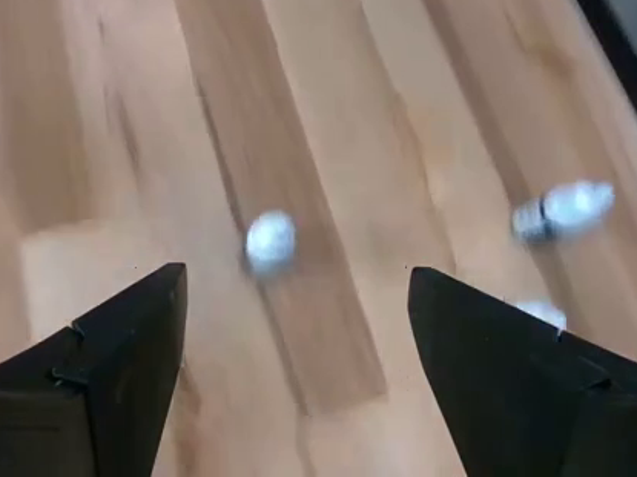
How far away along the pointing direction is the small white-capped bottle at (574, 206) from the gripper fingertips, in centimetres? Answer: 9.1 centimetres
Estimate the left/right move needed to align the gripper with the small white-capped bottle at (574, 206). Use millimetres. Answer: 115 millimetres to the right
